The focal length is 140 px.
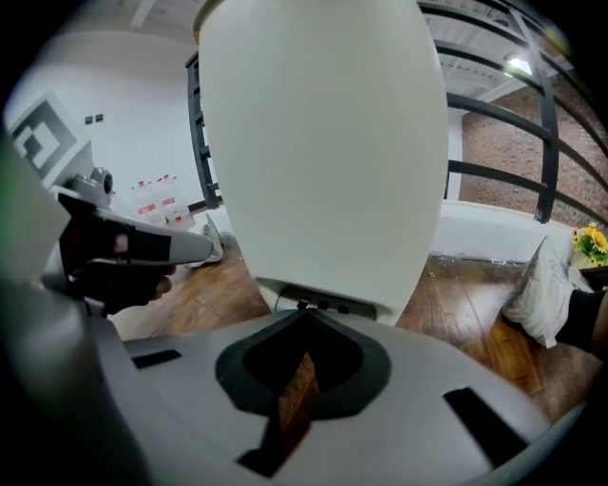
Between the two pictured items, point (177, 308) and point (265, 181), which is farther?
point (177, 308)

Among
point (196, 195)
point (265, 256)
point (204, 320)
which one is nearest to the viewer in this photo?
point (265, 256)

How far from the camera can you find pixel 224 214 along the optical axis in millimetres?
535

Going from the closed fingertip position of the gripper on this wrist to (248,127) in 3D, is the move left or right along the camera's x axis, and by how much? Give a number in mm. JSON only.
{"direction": "left", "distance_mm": 27}

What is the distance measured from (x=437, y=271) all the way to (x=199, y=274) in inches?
22.31

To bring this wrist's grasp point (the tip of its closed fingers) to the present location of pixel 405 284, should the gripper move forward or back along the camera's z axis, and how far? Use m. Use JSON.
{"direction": "back", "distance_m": 0.023}

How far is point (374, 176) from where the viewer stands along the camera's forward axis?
0.199 feet

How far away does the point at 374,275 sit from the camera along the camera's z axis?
0.285 ft

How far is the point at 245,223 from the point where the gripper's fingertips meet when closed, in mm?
78

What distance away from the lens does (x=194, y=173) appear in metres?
1.490

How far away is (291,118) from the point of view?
5.9 cm

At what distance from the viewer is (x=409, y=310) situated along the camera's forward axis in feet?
0.605

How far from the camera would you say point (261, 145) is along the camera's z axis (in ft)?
0.238

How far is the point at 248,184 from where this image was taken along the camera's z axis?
90 mm

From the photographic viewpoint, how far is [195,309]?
219mm

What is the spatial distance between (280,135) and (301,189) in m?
0.032

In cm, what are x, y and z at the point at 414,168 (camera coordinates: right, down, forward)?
(5.0, -3.3, 5.2)

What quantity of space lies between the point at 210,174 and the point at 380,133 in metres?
0.802

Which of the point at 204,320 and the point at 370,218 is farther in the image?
the point at 204,320

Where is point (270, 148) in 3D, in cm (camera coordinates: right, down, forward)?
(-1.9, -5.3, 7.2)

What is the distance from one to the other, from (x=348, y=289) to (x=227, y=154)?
0.130m

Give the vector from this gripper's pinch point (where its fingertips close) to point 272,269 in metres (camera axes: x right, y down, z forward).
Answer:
(-0.021, -0.029, 0.014)

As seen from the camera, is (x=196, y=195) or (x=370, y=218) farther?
(x=196, y=195)

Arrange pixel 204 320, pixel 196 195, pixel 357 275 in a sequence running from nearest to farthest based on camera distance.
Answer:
pixel 357 275
pixel 204 320
pixel 196 195

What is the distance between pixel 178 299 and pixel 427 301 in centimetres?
49.0

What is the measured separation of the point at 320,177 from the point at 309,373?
7.64 inches

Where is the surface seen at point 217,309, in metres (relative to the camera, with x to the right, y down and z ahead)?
(-0.156, 0.122, 0.220)
